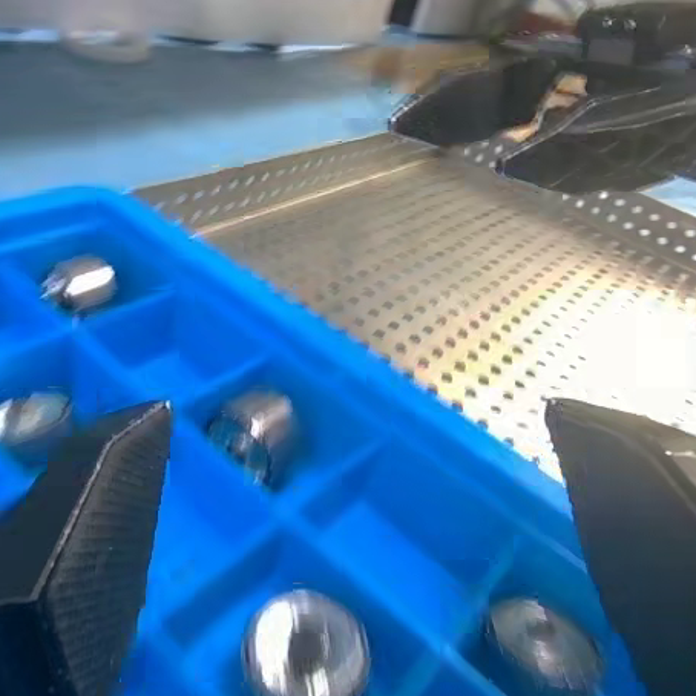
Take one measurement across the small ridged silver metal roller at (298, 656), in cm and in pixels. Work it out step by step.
True size ≈ 3.3 cm
Opposite edges: (242, 656), (368, 656)
Apparent size = 368 − 242 = 126 px
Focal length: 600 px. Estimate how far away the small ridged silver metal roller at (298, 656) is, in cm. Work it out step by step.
Depth = focal length × true size / apparent size = 600 × 3.3 / 126 = 15.7 cm
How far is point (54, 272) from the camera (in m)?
0.26
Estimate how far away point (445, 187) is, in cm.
51.9
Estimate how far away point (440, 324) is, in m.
0.35
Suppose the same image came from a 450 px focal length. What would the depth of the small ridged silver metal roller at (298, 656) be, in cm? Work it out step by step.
Depth = focal length × true size / apparent size = 450 × 3.3 / 126 = 11.8 cm
